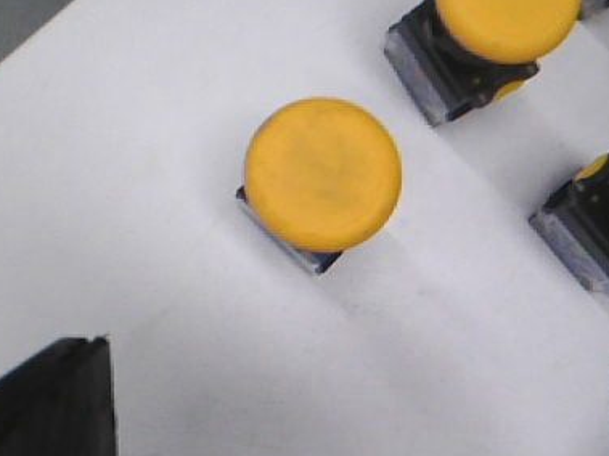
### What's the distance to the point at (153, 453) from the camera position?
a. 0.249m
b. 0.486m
a

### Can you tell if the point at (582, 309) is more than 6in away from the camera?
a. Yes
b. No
a

